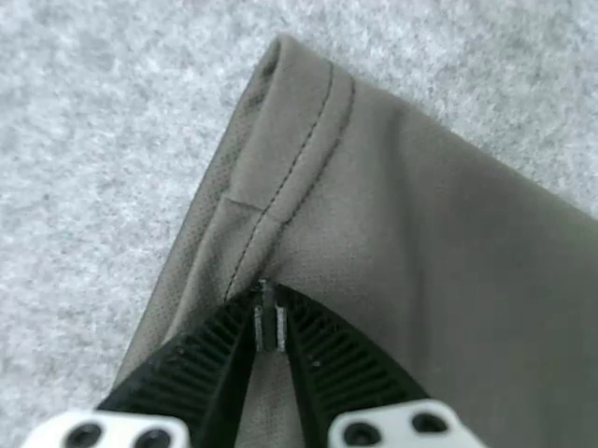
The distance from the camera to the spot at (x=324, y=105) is 107 mm.
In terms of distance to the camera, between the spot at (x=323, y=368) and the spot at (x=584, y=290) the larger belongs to the spot at (x=584, y=290).
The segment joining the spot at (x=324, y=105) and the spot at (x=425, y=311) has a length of 64 mm.
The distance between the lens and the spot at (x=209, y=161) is 112 mm.
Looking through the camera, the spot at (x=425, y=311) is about 121 mm away.
